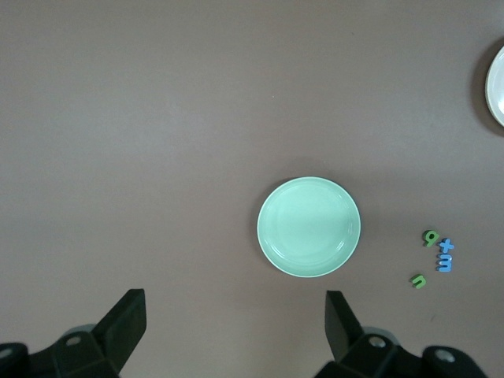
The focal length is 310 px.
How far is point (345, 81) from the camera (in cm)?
57.9
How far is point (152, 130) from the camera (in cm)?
59.0
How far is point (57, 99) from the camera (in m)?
0.581
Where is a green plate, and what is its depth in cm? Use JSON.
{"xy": [309, 222], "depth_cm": 61.1}
